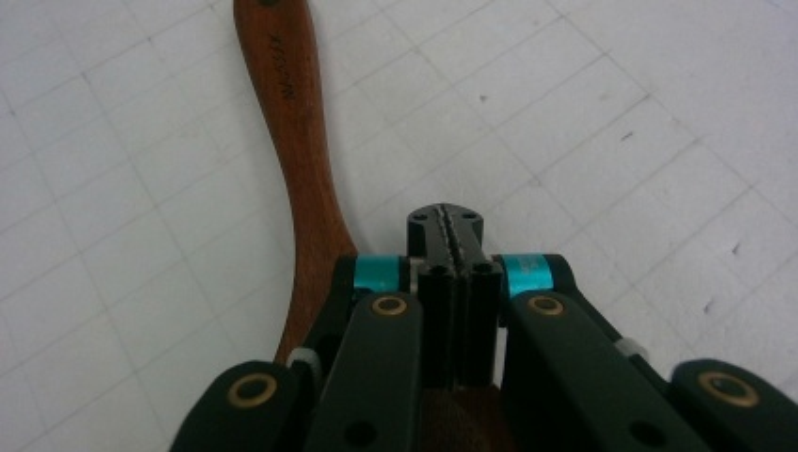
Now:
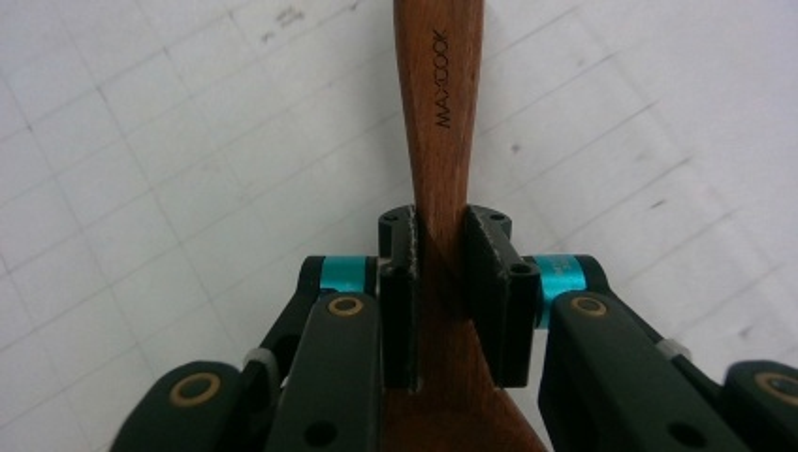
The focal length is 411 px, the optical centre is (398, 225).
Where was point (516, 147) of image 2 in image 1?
[484, 97]
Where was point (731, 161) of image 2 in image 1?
[690, 94]
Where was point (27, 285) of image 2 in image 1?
out of view
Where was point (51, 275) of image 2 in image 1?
[20, 247]
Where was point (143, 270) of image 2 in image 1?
[117, 234]
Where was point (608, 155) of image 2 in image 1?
[573, 97]
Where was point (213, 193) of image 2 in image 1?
[191, 157]
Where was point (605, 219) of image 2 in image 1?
[578, 153]
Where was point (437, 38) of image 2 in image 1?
moved
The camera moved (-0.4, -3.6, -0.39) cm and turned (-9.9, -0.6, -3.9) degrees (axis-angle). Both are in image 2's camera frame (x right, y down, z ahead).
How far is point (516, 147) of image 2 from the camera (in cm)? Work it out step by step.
In image 1: (484, 97)
Lens distortion: small
Corrected for the turn = (484, 97) rotated by (9.9, 0.6, 3.9) degrees = (507, 20)
Disparity in y = 20 - 147 = -127 px
Pixels from centre = 20 - 225 = -205 px
Depth = (focal length * move down - pixels from centre * move ahead) / disparity = (411 * (-3.6) - (-205) * (-0.39)) / (-127) = (-1479.6 - 79.95) / (-127) = -1559.55 / (-127) = 12.3 cm
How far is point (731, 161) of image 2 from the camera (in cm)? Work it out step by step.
In image 1: (690, 94)
Lens distortion: small
Corrected for the turn = (690, 94) rotated by (9.9, 0.6, 3.9) degrees = (729, 32)
Disparity in y = 32 - 161 = -129 px
Pixels from centre = 32 - 225 = -193 px
Depth = (focal length * move down - pixels from centre * move ahead) / disparity = (411 * (-3.6) - (-193) * (-0.39)) / (-129) = (-1479.6 - 75.27) / (-129) = -1554.87 / (-129) = 12.1 cm
